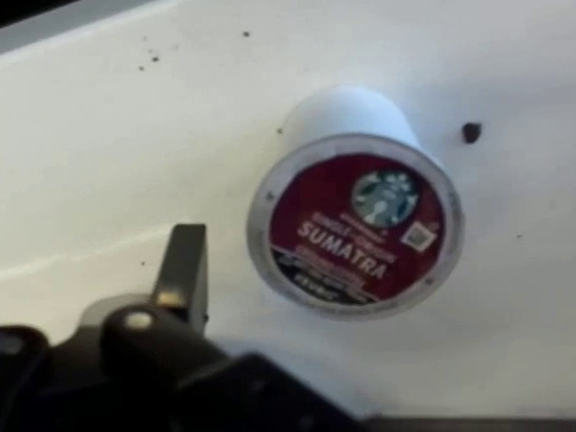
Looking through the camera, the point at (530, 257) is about 220 millimetres away.
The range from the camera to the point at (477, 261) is 222 millimetres.
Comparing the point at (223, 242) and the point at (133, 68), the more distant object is the point at (223, 242).
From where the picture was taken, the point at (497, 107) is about 195 millimetres away.
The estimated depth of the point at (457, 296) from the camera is 229 millimetres.
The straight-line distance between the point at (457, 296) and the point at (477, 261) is 14 millimetres.
